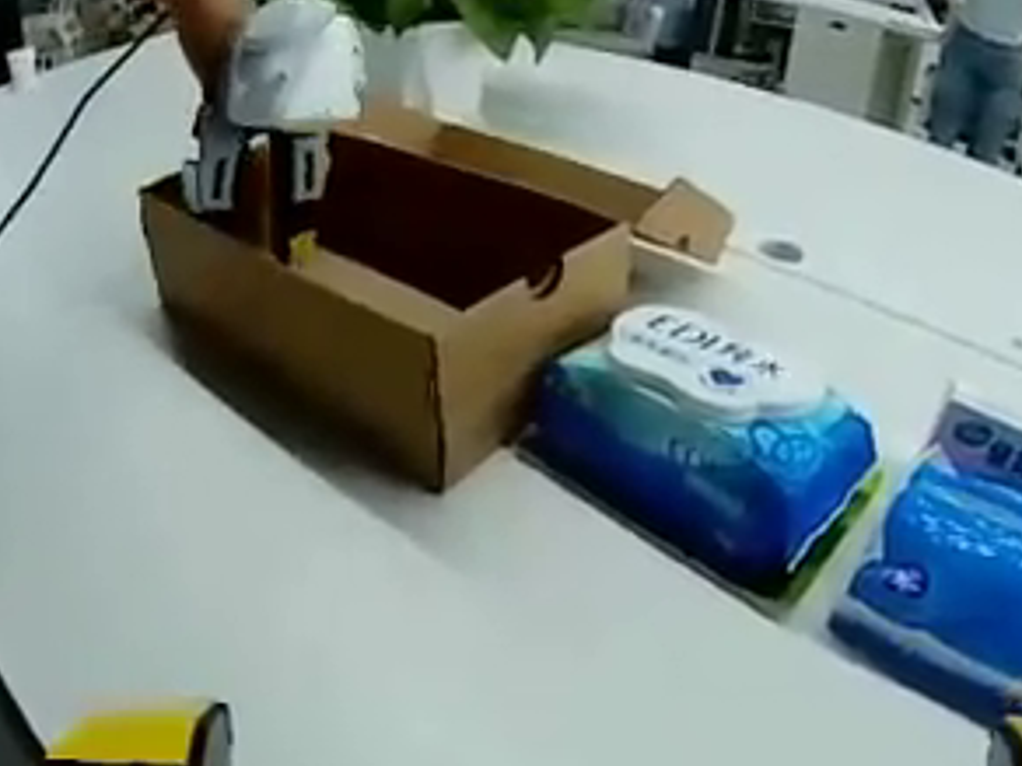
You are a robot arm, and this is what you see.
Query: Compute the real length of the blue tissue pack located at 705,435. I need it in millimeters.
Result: 146 mm
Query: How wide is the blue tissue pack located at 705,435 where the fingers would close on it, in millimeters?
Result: 100 mm
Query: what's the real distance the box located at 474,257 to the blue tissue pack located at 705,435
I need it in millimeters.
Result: 228 mm
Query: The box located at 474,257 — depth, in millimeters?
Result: 469 mm
